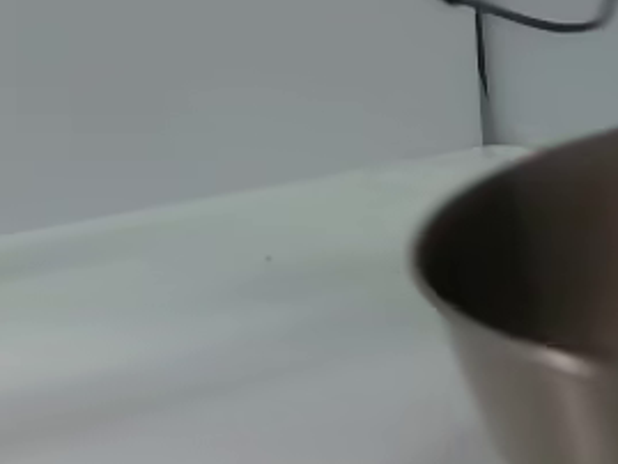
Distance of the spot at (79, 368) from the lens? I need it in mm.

598 mm

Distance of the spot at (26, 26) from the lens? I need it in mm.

843 mm

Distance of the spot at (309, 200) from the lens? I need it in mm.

888 mm

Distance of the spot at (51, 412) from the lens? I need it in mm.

550 mm

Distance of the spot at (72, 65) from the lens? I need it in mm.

861 mm

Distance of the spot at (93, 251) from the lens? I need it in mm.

803 mm

